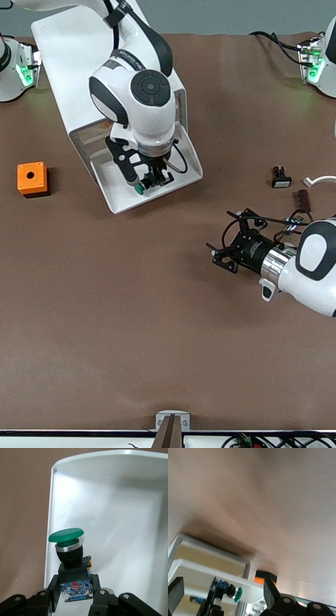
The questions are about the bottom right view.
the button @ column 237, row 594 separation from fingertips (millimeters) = 171
